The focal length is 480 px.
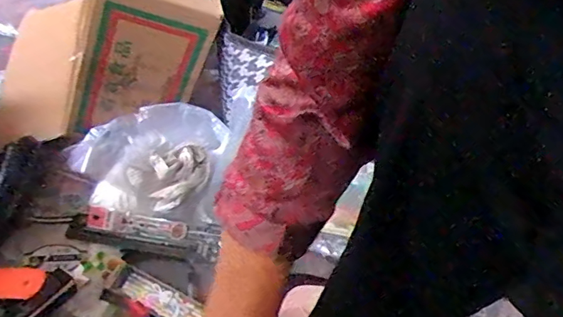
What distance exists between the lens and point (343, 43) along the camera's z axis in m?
0.219

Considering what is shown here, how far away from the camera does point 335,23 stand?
214 millimetres

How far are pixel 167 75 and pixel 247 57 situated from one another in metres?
0.094

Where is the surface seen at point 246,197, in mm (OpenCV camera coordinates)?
(-23, 25, 311)

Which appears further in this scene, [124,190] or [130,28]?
[124,190]

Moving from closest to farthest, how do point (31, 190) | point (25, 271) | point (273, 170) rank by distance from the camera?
point (273, 170) < point (25, 271) < point (31, 190)

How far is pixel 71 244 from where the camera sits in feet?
1.701

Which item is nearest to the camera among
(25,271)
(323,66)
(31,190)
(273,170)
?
(323,66)

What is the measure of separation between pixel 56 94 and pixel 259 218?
38.9cm

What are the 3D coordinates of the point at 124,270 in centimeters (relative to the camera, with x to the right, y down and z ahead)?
(-16.8, 11.9, 51.4)

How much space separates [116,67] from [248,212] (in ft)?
0.939

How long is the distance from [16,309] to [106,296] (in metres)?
0.085

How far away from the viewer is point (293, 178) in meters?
0.297

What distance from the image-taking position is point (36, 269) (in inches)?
19.17

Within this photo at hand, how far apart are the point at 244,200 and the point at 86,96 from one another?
31.8 centimetres

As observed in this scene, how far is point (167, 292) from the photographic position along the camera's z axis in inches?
19.25

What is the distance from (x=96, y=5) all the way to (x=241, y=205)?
26.9cm

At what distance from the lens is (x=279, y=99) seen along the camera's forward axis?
0.947 feet

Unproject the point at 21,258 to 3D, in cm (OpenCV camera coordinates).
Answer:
(-26.7, 10.2, 49.3)

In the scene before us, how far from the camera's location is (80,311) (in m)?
0.485

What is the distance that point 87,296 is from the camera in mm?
491

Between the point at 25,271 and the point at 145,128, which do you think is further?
the point at 145,128

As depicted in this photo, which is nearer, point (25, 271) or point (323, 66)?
point (323, 66)
